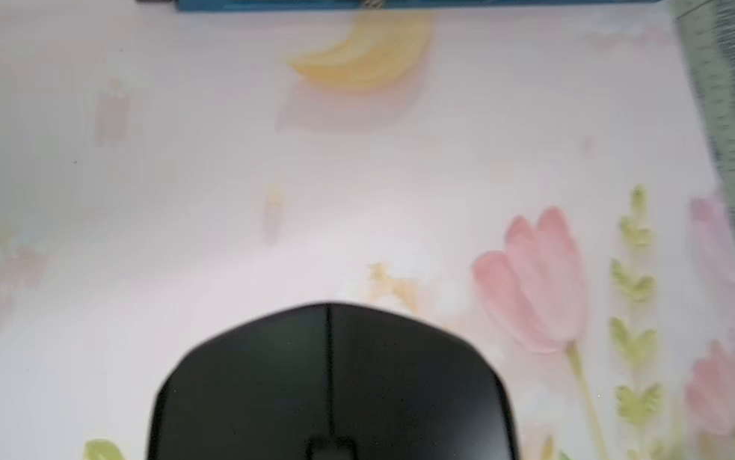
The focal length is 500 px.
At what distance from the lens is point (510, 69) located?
1.301 ft

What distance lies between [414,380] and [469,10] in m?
0.362

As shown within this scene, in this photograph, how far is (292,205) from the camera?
0.297m

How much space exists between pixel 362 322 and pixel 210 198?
8.62 inches

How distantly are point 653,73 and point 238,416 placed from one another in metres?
0.511

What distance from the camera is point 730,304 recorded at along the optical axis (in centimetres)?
47.7

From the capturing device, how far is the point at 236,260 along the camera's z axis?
0.906ft

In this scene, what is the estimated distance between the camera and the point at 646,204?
445 millimetres

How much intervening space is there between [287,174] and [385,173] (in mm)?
67

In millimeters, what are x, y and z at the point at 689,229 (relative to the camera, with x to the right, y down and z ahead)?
(283, 1, 466)

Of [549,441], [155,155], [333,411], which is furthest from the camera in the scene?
[549,441]

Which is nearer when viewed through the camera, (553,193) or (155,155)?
(155,155)

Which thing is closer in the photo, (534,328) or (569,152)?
(534,328)

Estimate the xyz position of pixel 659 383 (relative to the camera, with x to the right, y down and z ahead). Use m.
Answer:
(0.235, 0.118, 0.419)

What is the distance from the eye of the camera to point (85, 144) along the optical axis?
0.821 ft

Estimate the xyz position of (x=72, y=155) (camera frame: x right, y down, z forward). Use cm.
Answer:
(-14.9, -3.4, 24.7)

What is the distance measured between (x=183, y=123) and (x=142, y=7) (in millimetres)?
62

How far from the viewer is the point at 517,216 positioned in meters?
0.377

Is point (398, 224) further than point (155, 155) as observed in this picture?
Yes

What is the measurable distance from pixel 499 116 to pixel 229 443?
35.0 centimetres

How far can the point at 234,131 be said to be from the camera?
288 mm

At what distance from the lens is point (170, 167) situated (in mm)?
268

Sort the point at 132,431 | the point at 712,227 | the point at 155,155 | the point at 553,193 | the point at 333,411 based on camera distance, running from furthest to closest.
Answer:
the point at 712,227 > the point at 553,193 > the point at 155,155 > the point at 132,431 > the point at 333,411
